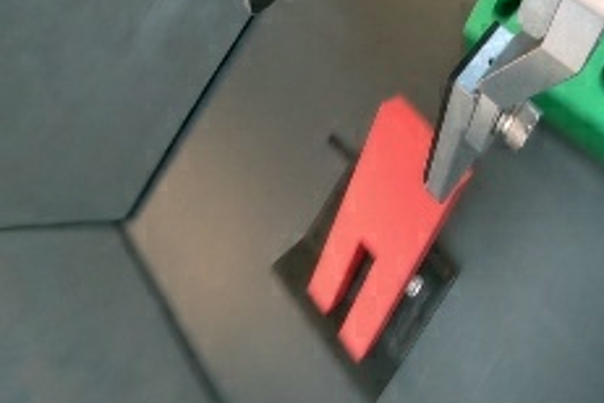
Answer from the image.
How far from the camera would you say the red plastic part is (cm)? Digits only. 27.9
